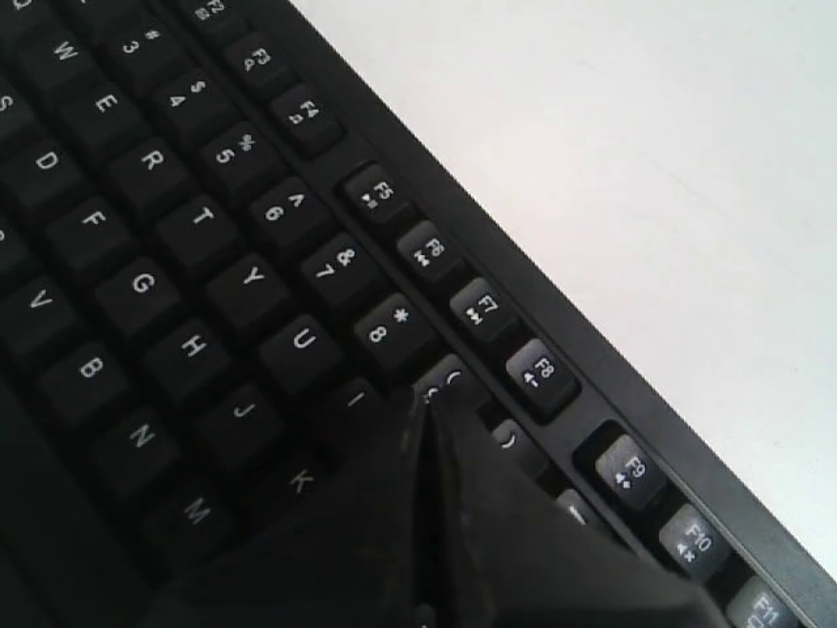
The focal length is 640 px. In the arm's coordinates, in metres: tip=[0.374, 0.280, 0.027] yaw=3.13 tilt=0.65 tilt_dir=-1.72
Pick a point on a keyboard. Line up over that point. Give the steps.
Keyboard: pixel (239, 255)
Spot straight below the gripper: (412, 469)
Error right in the picture ≈ -0.042 m
Error up in the picture ≈ 0.048 m
Picture right, in the arm's axes = (cos(yaw), sin(yaw)) = (cos(3.13), sin(3.13)) = (-1.000, 0.012)
Picture up, in the arm's axes = (-sin(yaw), cos(yaw)) = (-0.012, -1.000)
Move = error right × picture right + error up × picture up = -0.042 × (-1.000, 0.012) + 0.048 × (-0.012, -1.000) = (0.041, -0.049) m
Target = tip + move = (0.374, 0.280) + (0.041, -0.049) = (0.415, 0.231) m
Distance to move = √(0.041² + (-0.049)²) = 0.064 m
Already lined up (within 0.02 m)? 0.064 ≥ 0.02, so no
